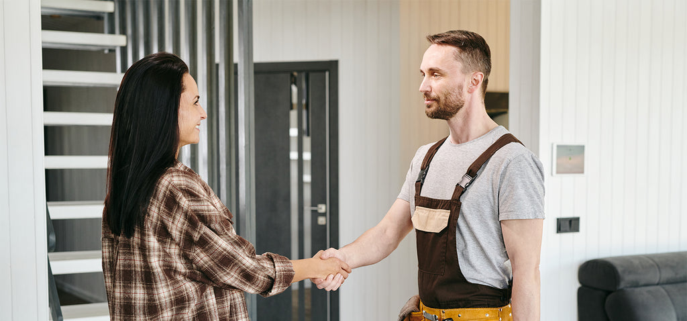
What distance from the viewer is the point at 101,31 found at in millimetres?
5430

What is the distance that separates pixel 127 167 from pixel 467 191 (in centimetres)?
99

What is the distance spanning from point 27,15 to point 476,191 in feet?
5.53

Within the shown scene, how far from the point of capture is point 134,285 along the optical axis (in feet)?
4.36

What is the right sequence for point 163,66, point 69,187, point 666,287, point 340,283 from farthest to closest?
1. point 69,187
2. point 666,287
3. point 340,283
4. point 163,66

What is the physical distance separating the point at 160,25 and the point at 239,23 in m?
0.67

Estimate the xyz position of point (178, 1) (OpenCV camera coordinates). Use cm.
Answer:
(-93, -89, 294)

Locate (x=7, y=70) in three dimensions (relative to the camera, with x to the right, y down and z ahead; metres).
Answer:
(-1.20, -0.32, 1.87)

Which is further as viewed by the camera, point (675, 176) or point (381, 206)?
point (381, 206)

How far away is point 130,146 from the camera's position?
51.8 inches

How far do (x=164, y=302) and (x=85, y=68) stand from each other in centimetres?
495

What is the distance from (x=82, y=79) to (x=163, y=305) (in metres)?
2.05

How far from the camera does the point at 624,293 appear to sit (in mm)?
2598

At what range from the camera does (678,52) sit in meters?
2.99

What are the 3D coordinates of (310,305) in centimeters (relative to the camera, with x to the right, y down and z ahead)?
(-27, 118, 428)

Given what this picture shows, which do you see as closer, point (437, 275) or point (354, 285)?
point (437, 275)

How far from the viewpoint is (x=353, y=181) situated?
4035 millimetres

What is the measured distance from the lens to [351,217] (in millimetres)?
4031

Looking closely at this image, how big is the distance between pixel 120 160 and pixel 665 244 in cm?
299

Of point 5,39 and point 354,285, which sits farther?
point 354,285

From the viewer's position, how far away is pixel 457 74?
176cm

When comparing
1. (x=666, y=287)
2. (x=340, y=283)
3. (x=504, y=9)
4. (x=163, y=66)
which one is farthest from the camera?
(x=504, y=9)

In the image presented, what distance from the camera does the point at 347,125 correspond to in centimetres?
402
